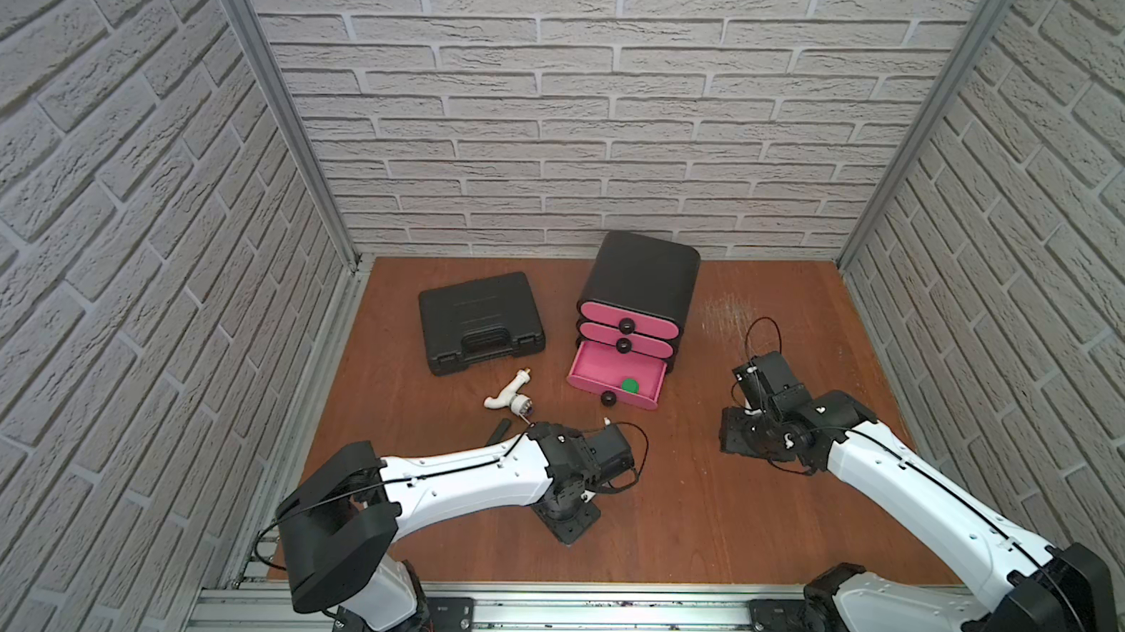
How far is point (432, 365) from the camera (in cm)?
100.4
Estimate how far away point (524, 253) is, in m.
1.266
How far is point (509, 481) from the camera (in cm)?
52.5
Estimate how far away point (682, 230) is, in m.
1.208
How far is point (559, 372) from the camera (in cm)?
103.3
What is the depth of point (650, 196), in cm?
113.5
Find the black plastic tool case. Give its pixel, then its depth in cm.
(487, 318), 104.9 cm
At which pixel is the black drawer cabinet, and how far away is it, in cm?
(652, 276), 99.3 cm
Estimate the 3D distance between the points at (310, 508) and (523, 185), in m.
0.802
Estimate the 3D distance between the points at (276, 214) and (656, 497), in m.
0.856
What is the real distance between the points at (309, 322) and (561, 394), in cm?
56.0
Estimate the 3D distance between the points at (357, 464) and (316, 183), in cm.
80.0
